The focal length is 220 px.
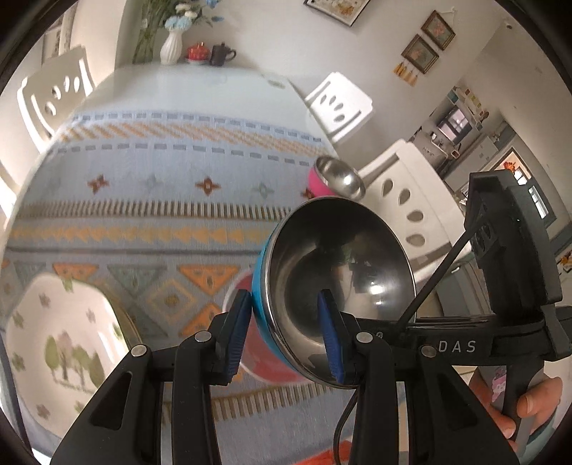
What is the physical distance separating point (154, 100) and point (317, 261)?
0.60m

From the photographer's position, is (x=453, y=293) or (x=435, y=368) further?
(x=453, y=293)

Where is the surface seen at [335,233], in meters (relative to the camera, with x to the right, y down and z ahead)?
(0.038, -0.004, 0.158)

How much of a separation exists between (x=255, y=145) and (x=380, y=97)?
1.11 meters

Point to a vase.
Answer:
[171,47]

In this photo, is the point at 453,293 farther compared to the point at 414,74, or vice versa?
the point at 453,293

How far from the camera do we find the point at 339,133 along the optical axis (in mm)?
713

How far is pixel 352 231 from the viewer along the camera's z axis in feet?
0.51

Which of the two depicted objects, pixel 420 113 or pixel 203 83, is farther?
pixel 420 113

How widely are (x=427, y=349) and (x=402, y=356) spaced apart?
0.035 ft

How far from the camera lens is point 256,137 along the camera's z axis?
480 millimetres

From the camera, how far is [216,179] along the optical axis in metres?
0.36

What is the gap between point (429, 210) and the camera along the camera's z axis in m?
0.46

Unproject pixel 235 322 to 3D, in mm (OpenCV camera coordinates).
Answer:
(-21, 36, 89)

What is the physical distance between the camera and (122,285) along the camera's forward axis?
0.21 m

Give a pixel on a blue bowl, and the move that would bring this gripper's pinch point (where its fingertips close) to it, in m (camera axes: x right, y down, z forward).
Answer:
(340, 268), offset (0.044, -0.011, 0.037)

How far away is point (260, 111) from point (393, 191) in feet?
1.47

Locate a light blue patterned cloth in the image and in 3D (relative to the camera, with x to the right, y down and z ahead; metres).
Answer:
(161,200), at (-0.189, -0.058, 0.298)

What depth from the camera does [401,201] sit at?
53.4 centimetres

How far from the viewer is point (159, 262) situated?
0.25 m
